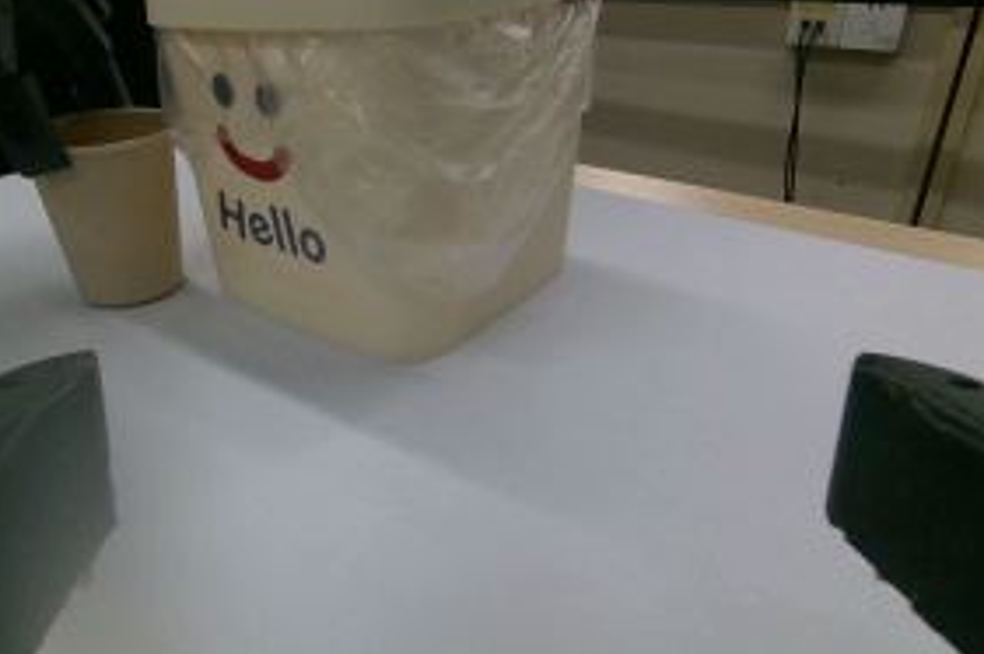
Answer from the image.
<question>To land on the bin at pixel (376, 75), should the cup move up or down on screen?</question>
<answer>up</answer>
<question>With respect to the cup, is the bin at pixel (376, 75) on the right or the left as seen in the photo?</question>
<answer>right</answer>
<question>Does the cup stay within the width that fits between gripper fingers opened to 9.3 cm?</question>
<answer>yep</answer>
